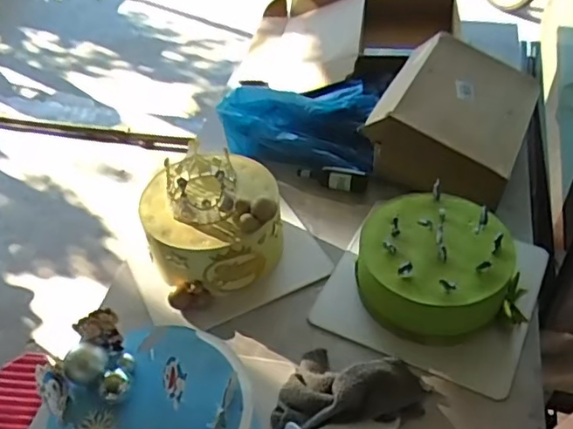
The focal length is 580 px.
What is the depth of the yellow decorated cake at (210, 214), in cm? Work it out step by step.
Edges: (194, 140), (194, 307)
Actual span ≈ 24.3 cm
Span in the image = 307 - 140 = 167 px
Distance from the camera = focal length × actual span / span in the image = 580 × 24.3 / 167 = 84.4 cm
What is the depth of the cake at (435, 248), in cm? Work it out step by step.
Edges: (355, 263), (516, 262)
Actual span ≈ 21.8 cm
Span in the image = √((516 - 355)² + (263 - 262)²) = 161 px
Distance from the camera = focal length × actual span / span in the image = 580 × 21.8 / 161 = 78.5 cm
